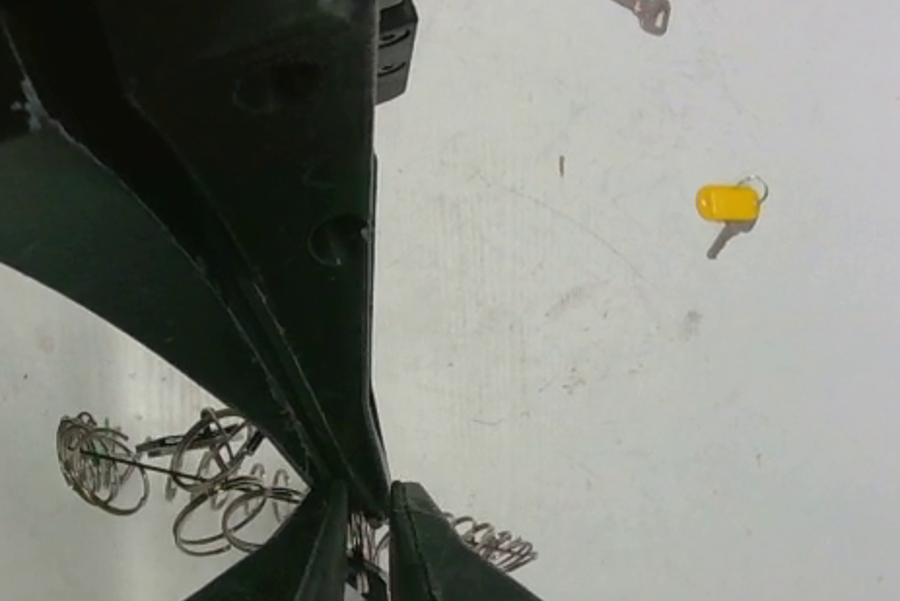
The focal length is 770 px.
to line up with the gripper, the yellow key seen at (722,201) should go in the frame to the left.
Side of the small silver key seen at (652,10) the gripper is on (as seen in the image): left
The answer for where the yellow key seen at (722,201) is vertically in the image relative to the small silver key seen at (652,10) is down.
